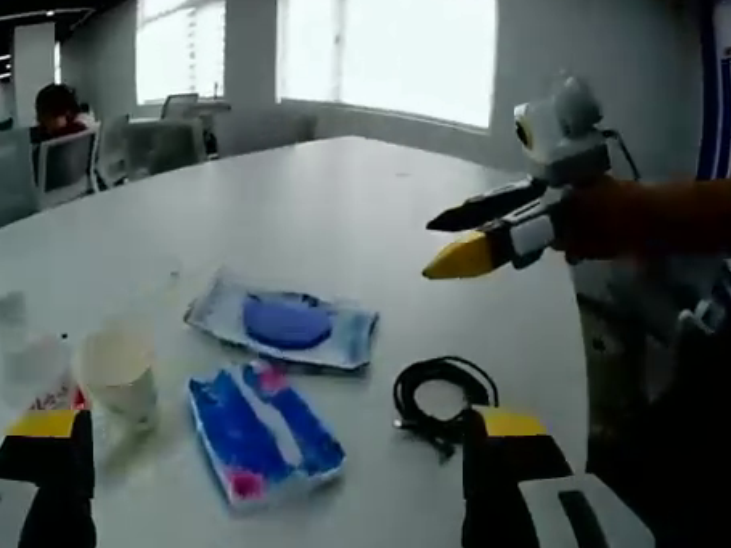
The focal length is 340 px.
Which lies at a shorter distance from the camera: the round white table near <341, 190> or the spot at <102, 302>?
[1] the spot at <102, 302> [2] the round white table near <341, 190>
1
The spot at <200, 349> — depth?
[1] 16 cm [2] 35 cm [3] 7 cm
2
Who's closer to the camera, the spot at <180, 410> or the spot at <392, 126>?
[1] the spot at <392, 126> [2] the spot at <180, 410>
2
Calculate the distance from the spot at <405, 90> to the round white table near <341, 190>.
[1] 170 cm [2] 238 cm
1
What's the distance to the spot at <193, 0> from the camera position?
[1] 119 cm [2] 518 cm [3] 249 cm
3
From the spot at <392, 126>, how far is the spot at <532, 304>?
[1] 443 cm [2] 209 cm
2
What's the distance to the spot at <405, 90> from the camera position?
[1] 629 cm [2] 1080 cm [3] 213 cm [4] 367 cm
3
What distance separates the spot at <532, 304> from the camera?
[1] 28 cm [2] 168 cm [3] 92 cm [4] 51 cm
4
